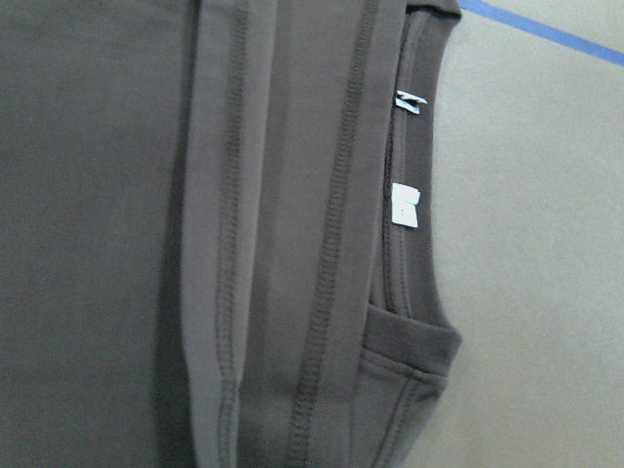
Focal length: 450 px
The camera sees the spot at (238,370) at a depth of 161 millimetres.
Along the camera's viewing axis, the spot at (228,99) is 194 millimetres out.
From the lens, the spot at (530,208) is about 221 millimetres away.
